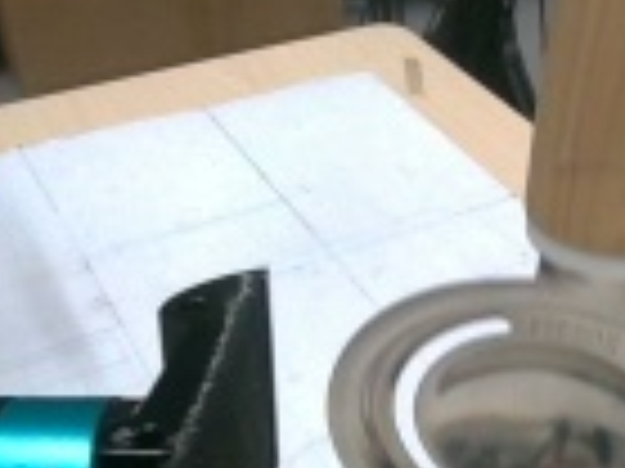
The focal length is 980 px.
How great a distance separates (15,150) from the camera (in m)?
0.675

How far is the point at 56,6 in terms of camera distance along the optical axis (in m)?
2.098

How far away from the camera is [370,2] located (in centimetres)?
245.4

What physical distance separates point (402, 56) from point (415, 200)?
210 millimetres

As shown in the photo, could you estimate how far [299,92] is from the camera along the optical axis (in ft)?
2.421

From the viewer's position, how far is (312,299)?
0.541 m

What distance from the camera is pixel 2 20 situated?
2.111 m

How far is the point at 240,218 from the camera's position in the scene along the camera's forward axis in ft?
1.989

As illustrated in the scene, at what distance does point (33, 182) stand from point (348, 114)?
0.720 ft

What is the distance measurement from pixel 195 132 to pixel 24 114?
13.3 centimetres

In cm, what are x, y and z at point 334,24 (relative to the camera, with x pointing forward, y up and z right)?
(241.1, 50.1, 6.1)

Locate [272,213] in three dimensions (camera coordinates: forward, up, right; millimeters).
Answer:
(609, 12, -23)

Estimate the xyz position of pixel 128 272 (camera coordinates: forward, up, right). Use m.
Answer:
(0.564, -0.022, -0.103)

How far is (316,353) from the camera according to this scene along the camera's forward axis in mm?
506

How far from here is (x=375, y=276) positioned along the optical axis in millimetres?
557
